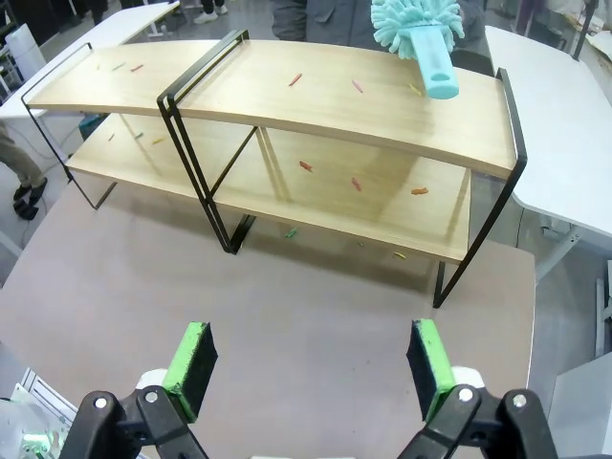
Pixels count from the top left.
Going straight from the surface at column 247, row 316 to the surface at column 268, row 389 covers 0.13 m.
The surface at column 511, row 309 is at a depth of 0.55 m.
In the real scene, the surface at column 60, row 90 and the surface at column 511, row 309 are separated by 0.94 m, point to point.
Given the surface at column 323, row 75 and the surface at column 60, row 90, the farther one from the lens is the surface at column 60, row 90.
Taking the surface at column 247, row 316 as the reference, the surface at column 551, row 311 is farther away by 0.63 m.
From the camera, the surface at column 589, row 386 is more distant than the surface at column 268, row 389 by 0.28 m.
